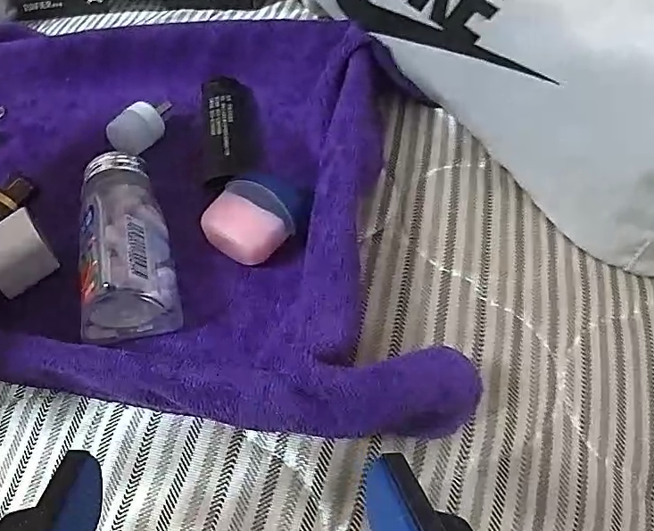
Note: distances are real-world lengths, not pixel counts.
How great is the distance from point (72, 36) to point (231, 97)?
0.390 feet

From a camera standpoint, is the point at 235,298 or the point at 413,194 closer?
the point at 235,298

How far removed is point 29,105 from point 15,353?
20.7 cm

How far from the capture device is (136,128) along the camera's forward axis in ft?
0.833

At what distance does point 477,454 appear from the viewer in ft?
0.594

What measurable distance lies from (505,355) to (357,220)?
0.077 metres

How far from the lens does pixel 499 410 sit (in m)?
0.191

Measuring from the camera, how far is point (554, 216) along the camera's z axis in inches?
9.31

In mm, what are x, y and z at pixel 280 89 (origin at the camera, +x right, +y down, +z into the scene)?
(-22, -94, 283)

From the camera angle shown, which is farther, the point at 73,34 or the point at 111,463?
the point at 73,34

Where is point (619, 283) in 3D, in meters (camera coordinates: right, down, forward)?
(0.134, 0.005, 0.225)

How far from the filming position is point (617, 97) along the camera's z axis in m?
0.172

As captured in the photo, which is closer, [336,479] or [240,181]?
[336,479]

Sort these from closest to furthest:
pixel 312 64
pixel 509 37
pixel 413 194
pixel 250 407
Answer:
pixel 250 407
pixel 509 37
pixel 413 194
pixel 312 64

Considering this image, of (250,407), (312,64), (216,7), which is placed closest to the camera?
(250,407)

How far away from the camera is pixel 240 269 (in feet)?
0.731

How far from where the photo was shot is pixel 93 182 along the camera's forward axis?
0.694 feet

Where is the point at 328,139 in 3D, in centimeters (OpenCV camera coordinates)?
(0.2, -5.5, 23.7)

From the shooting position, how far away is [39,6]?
14.77 inches

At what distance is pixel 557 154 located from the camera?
0.697 ft

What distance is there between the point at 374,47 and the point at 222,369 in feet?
0.596

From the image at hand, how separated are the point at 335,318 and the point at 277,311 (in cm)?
4.4

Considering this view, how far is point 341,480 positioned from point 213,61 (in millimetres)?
230
